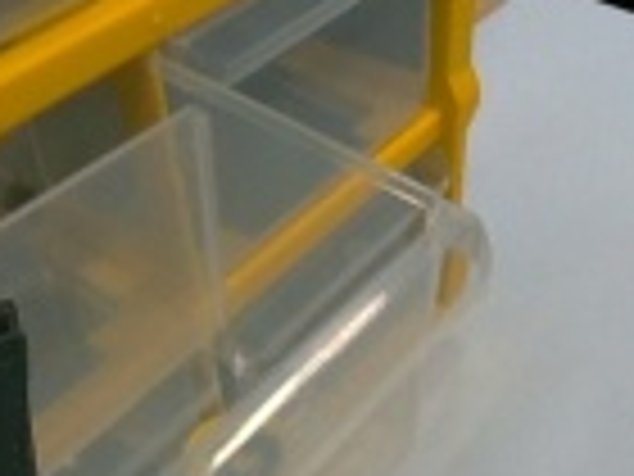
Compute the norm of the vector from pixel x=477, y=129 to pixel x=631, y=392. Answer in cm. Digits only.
19.2
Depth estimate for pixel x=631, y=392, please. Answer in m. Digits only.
0.402
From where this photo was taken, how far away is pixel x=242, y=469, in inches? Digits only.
6.0
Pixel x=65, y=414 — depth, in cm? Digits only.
23.7
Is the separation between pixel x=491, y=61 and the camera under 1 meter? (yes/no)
yes
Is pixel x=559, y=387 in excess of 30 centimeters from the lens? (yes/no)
yes
